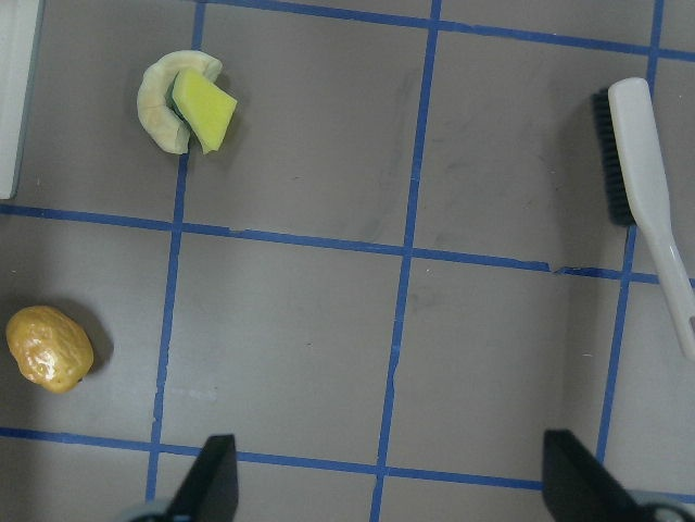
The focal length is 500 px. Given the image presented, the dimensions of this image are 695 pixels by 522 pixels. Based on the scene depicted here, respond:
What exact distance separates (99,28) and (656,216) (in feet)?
1.948

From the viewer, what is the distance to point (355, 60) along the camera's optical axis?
52.6 cm

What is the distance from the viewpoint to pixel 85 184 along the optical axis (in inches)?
20.67

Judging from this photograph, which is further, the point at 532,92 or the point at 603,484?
the point at 532,92

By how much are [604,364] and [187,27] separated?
1.877 ft

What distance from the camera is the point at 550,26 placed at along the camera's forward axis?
52.9 centimetres

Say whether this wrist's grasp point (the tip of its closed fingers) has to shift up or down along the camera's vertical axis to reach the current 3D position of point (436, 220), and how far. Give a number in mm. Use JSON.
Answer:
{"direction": "up", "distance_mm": 100}

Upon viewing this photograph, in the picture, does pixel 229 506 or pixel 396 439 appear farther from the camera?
pixel 396 439

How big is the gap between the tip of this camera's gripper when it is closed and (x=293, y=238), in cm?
38.9

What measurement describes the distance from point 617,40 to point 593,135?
0.103 meters

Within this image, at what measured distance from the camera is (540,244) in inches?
21.24

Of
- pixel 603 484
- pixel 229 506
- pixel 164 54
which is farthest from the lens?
pixel 164 54

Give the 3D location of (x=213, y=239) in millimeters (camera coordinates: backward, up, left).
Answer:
(-531, 19, 149)

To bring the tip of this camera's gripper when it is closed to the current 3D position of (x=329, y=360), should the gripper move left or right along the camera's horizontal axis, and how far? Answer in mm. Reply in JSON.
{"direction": "left", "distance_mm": 37}

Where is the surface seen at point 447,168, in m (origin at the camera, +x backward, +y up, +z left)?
(-0.533, 0.095, -0.100)

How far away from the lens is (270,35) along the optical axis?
523 mm

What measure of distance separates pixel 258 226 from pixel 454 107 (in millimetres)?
242

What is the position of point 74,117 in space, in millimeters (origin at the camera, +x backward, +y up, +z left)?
(-522, 145, 292)

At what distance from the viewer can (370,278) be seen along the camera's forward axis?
53.7cm

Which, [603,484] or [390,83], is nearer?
[603,484]

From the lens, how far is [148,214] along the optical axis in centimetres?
52.8

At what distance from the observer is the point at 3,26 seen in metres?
0.496

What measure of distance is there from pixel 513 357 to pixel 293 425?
9.79 inches

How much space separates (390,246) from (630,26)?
13.62 inches

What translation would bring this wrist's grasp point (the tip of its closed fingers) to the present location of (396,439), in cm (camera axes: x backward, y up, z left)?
(-38.6, -13.8, -3.6)

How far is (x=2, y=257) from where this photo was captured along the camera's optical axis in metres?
0.526

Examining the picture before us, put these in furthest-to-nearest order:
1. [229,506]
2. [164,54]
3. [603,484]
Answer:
[164,54]
[229,506]
[603,484]
